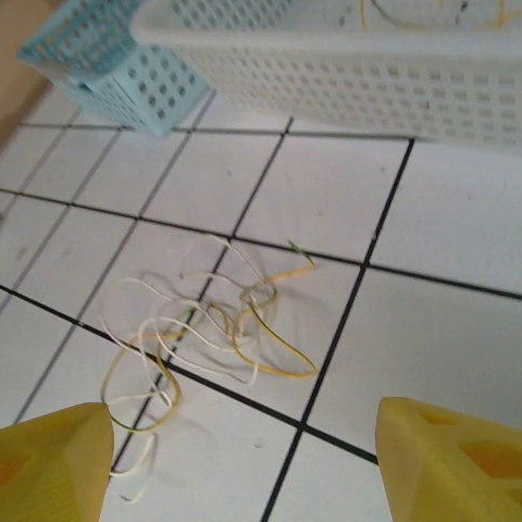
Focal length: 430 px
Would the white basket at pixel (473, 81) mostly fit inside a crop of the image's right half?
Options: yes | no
yes

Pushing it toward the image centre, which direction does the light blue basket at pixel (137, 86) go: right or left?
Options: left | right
right

